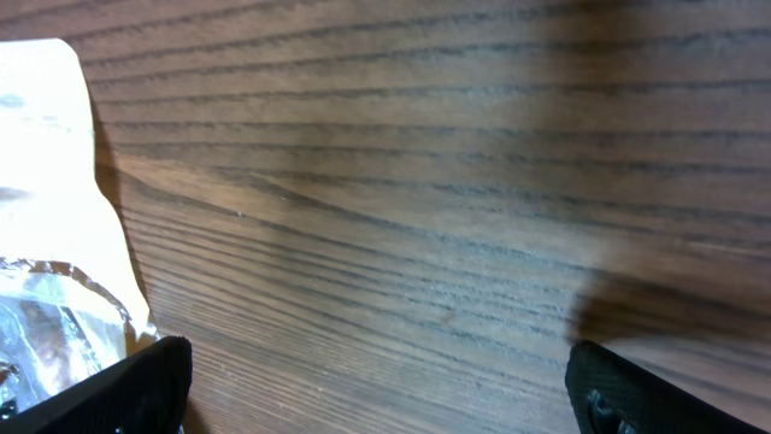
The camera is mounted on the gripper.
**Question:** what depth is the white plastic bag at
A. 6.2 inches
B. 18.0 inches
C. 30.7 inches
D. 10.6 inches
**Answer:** A

